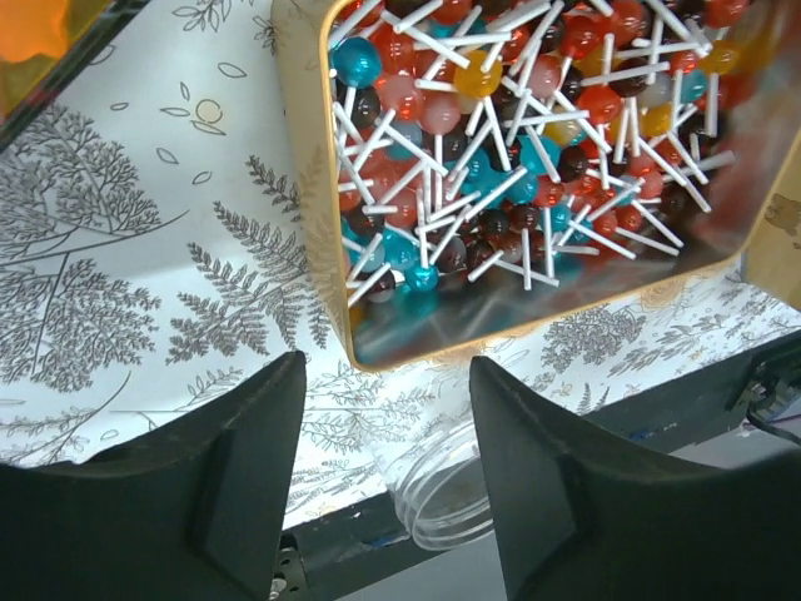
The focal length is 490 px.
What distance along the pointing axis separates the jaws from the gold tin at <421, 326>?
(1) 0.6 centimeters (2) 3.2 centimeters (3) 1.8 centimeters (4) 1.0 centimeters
2

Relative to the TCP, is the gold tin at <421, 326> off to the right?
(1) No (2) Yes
2

